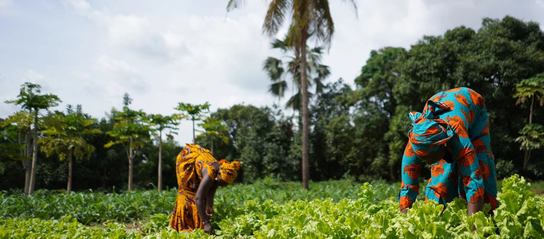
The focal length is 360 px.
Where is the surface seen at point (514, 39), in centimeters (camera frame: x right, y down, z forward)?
(897, -296, 1322)

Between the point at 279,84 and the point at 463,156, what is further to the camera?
the point at 279,84

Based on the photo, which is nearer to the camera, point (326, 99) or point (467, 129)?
point (467, 129)

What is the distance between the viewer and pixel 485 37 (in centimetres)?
1269

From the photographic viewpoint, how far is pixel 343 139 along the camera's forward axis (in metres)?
19.5

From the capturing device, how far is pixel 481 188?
2021mm

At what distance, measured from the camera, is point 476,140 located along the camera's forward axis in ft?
7.75

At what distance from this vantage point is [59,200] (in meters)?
6.38

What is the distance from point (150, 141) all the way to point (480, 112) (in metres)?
11.8

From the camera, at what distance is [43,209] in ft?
19.4

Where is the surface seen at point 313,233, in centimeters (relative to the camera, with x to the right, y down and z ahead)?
(23, 65, 203)

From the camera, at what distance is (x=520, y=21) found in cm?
1310

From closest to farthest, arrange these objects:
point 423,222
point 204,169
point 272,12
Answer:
point 423,222 < point 204,169 < point 272,12

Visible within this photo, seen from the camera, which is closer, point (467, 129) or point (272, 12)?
point (467, 129)

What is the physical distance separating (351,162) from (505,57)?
10164 mm

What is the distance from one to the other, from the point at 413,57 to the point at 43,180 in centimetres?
1591

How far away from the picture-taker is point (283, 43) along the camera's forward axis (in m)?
18.0

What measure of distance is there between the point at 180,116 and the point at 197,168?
7.24 metres

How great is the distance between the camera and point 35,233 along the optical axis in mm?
3076

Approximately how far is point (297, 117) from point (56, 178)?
1243cm

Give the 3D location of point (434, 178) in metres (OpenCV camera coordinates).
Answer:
(1.13, 0.41, 2.49)

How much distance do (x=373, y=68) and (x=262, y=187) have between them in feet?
30.3

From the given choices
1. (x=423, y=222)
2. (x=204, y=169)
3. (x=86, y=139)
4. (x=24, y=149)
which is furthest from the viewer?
(x=86, y=139)
